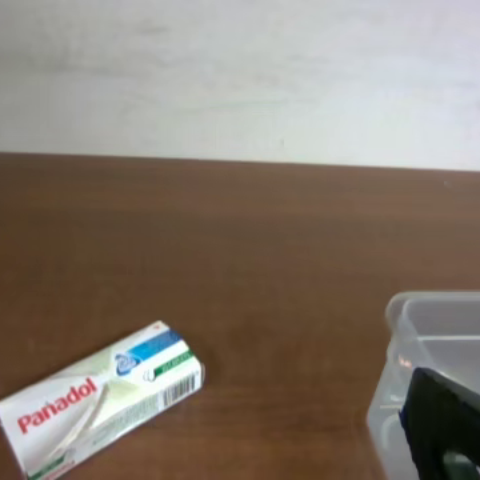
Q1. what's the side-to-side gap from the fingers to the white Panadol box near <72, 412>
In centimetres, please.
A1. 7.4cm to the left

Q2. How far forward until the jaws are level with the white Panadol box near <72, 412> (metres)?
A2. 0.111m

